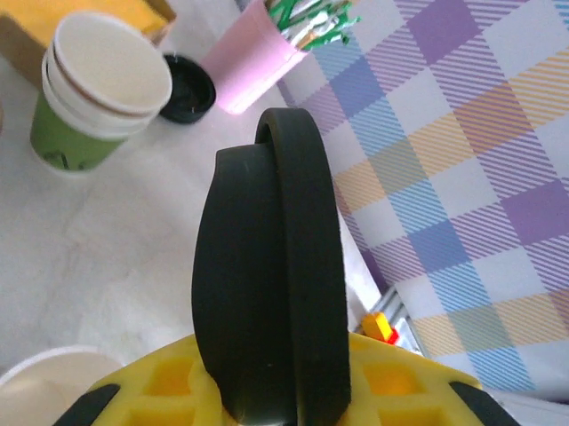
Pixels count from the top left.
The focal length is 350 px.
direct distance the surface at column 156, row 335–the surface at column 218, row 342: 32.7 centimetres.
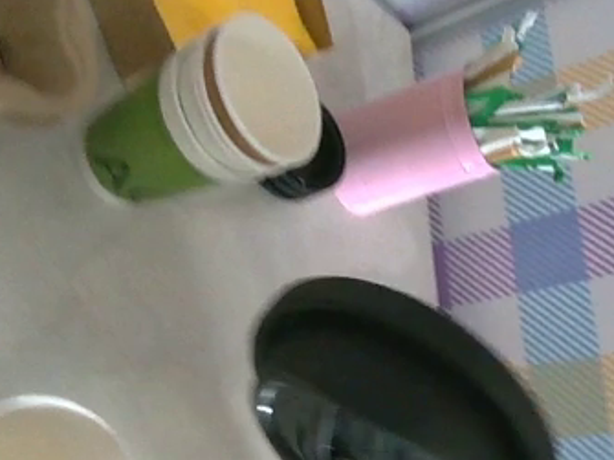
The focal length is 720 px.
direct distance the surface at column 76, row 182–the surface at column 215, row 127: 12.7 centimetres.
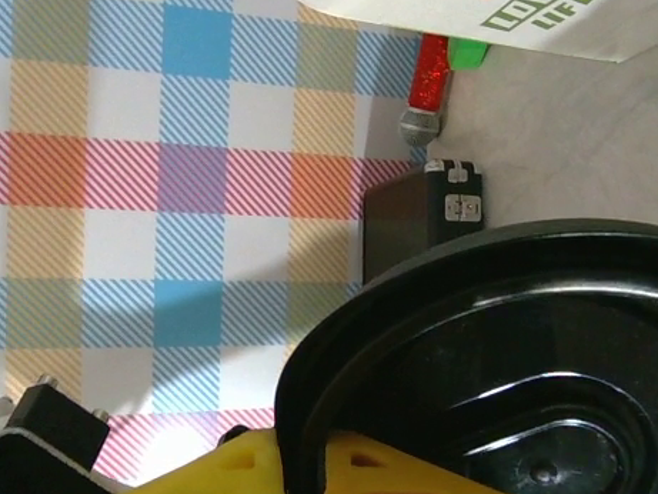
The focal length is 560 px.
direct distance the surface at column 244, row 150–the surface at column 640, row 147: 46.1 centimetres.
